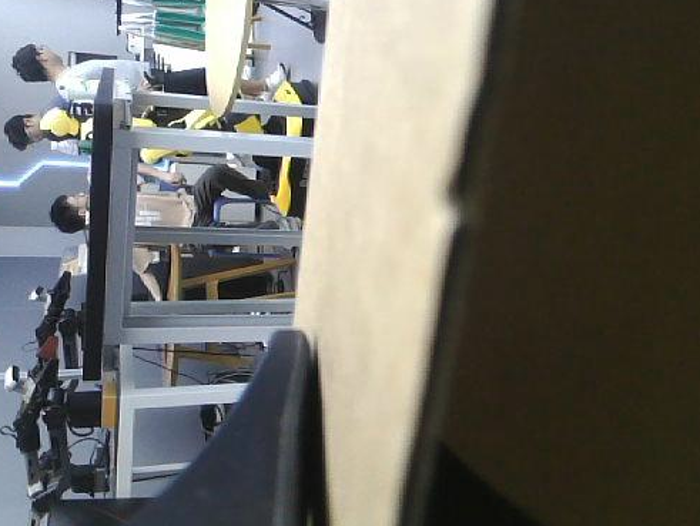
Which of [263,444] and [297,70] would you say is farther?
[297,70]

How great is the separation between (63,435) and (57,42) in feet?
12.882

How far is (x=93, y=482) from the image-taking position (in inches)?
106.31

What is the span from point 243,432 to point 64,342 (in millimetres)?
2586

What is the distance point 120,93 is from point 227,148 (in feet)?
1.414

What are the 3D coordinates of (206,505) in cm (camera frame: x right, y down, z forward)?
(-1.4, 2.4, 7.1)

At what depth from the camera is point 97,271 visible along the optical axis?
209.5 centimetres

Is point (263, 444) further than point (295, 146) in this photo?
No

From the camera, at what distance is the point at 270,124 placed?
12.593ft

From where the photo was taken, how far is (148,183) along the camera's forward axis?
4929 millimetres

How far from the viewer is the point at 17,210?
5531 millimetres

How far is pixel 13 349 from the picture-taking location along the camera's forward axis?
14.235ft

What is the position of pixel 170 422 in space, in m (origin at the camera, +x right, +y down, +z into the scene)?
(-0.769, 0.680, 3.071)

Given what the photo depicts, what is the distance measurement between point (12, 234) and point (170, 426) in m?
3.197

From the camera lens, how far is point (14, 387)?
2158 millimetres

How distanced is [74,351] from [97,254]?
0.542m

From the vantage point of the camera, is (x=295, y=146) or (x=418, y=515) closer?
(x=418, y=515)

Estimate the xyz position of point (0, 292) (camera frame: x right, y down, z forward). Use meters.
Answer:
(-2.454, 0.210, 4.923)

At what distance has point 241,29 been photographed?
207.1 centimetres

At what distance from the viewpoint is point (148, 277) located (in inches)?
176.72

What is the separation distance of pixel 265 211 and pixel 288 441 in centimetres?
468.9

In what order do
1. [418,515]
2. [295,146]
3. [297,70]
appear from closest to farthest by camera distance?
1. [418,515]
2. [295,146]
3. [297,70]

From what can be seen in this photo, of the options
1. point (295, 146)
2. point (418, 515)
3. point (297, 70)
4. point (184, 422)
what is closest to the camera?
point (418, 515)
